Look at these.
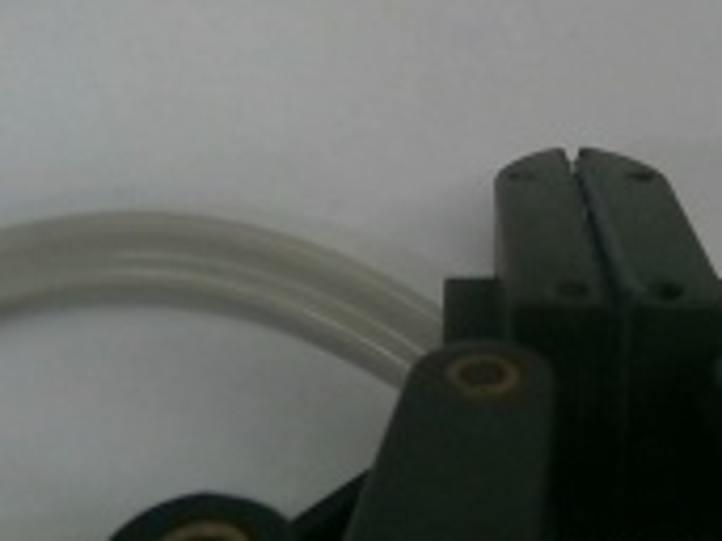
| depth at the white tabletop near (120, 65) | 13.0 cm |
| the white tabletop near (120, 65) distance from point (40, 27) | 1.4 cm |
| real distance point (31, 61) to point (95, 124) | 1.4 cm |
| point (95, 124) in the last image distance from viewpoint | 13.0 cm |
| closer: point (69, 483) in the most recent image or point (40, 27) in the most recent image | Point (69, 483) in the most recent image |
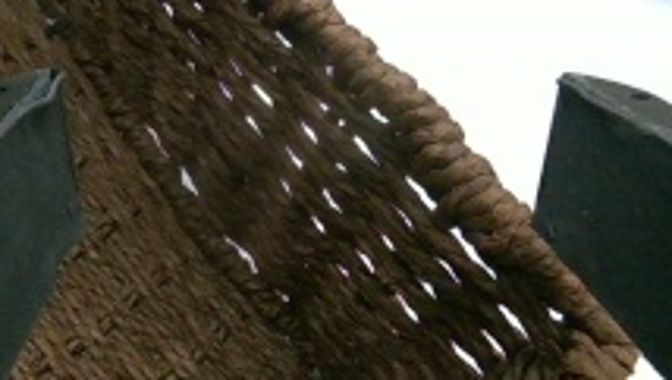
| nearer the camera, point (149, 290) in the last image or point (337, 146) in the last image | Point (337, 146) in the last image |
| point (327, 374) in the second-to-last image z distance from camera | 10.2 cm |
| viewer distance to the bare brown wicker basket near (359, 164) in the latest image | 14.7 cm |
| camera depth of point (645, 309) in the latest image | 9.3 cm |
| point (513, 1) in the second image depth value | 33.2 cm |
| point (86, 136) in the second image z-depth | 23.3 cm |
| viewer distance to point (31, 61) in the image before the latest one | 13.3 cm |
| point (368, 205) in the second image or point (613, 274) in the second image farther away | Point (368, 205) in the second image |
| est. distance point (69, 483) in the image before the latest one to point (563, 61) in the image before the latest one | 7.7 cm |
